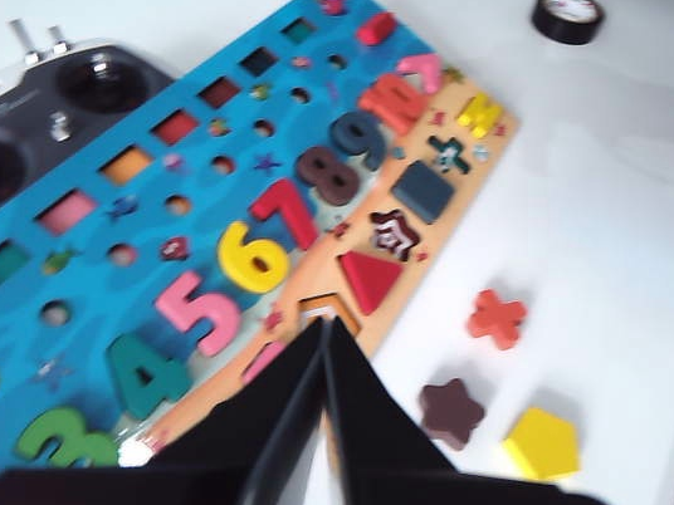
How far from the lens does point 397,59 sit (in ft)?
1.303

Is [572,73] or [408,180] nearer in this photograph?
[408,180]

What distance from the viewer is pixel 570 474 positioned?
0.910ft

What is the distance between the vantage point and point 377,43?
1.299 ft

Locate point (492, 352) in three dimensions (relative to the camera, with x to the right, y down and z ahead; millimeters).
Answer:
(90, 58, 329)

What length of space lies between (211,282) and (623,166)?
327 millimetres

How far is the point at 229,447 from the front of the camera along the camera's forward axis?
0.230 ft

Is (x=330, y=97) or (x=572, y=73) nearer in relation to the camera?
(x=330, y=97)

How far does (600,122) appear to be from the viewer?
0.459 metres

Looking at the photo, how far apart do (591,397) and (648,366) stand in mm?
45

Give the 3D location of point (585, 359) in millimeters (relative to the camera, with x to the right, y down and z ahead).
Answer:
(145, 63, 331)

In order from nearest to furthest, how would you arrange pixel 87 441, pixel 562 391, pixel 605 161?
pixel 87 441
pixel 562 391
pixel 605 161

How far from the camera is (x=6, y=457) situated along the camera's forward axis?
0.736 feet

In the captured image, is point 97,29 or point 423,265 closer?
point 423,265

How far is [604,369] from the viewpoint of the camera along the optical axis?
328 millimetres

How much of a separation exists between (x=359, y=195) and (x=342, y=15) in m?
0.144

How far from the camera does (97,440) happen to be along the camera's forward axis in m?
0.236

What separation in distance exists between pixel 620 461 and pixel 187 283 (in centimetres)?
24.1

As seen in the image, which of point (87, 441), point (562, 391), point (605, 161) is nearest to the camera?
point (87, 441)

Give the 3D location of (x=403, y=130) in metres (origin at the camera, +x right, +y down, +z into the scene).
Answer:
(0.042, -0.079, 0.365)

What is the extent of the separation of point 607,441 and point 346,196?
0.195m

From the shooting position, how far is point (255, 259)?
0.957ft

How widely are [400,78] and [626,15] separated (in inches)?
13.06
